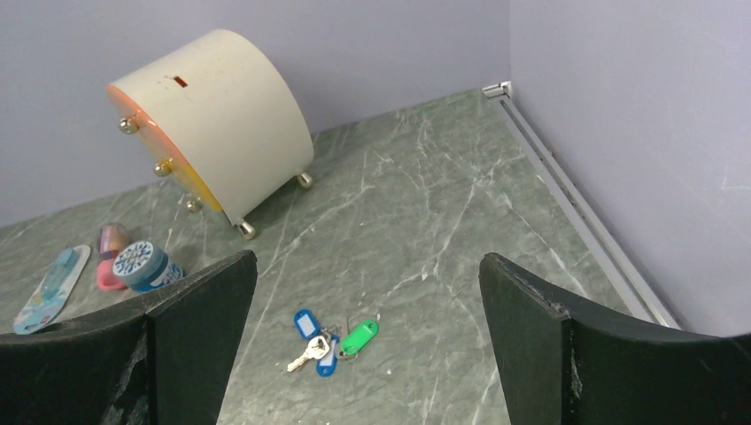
Before grasping the keys located at [330, 340], does the gripper need to go left?
yes

The silver key located at [308, 353]: left or right of the hand? Answer in a sentence.
With the gripper as reference, the silver key located at [308, 353] sits to the left.

Quick sanity check: is the green tag located at [360, 336] closer than 25 inches to the end effector tips?
yes

Along the approach axis only, how far from the fingertips to the silver key located at [308, 353], in inches? Round it. Answer in a sentence.
The forward offset of the silver key located at [308, 353] from the gripper's fingertips along the gripper's axis is 3 inches.

